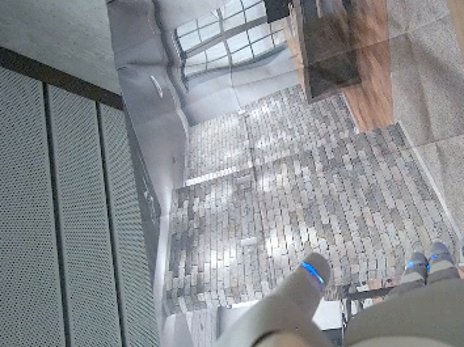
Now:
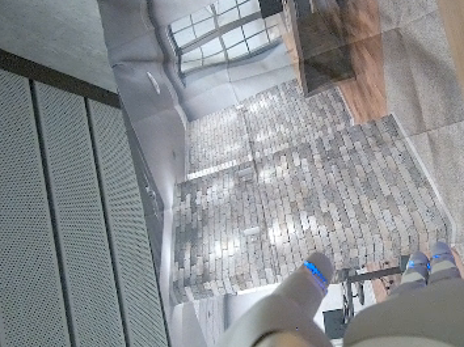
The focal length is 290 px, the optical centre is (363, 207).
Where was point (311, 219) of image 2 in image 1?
[310, 231]
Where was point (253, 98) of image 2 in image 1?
[255, 104]
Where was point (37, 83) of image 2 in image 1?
[50, 86]
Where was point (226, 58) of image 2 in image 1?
[230, 62]
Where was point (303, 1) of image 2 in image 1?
[310, 6]
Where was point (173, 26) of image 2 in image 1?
[179, 30]
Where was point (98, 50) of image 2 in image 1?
[110, 55]
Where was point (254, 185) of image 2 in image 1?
[253, 193]
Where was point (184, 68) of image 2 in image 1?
[187, 72]
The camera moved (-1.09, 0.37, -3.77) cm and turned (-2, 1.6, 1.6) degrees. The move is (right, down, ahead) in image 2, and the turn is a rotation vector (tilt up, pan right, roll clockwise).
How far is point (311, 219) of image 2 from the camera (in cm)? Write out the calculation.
Same point in image 1: (310, 231)
Lens distortion: small
Without the rotation = (310, 231) rotated by (2, -1.6, -1.6) degrees = (302, 223)
Parallax in x = 302 − 311 = -9 px, too small to triangulate
Depth ≈ 66.6 cm
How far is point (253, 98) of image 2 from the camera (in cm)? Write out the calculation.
Same point in image 1: (255, 104)
Lens distortion: small, but non-square pixels can throw off triangulation
Depth ≈ 68.7 cm
